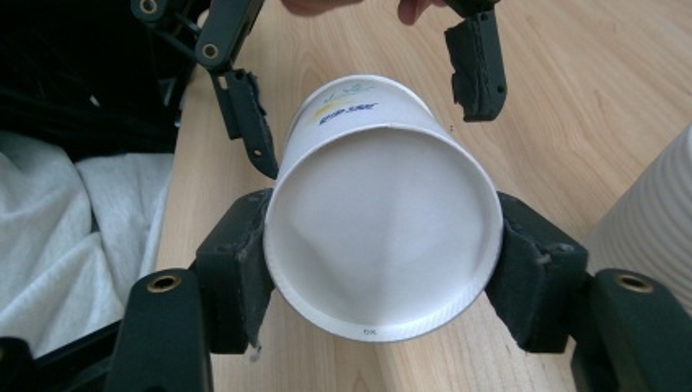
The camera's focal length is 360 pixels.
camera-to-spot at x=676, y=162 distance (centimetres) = 13.1
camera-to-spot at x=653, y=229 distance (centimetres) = 14.1
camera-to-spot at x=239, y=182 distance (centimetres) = 27.5
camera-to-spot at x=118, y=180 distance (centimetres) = 30.0
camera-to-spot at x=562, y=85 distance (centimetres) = 28.7
